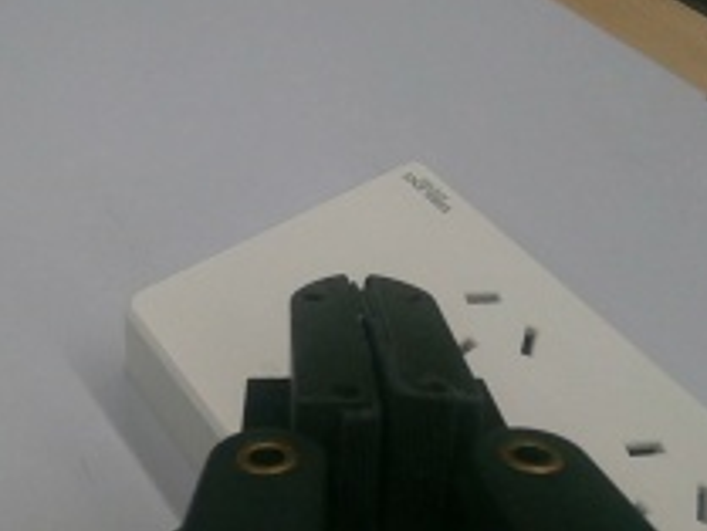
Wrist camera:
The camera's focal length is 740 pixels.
### Estimate the distance between the camera and point (123,170). Measure in cm.
20.6 centimeters.

### Do you think point (140,519) or point (698,170) is closer to the camera?
Point (140,519).

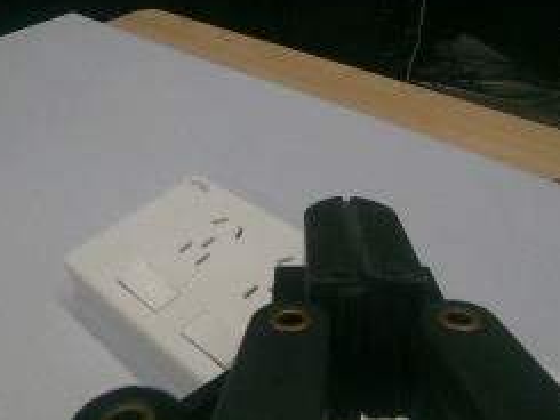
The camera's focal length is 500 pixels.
### Estimate the distance between the camera and point (419,119). Measure in cm.
40.7 centimeters.

### Do you think point (298,85) or point (85,281) is closer to the camera?
Point (85,281).

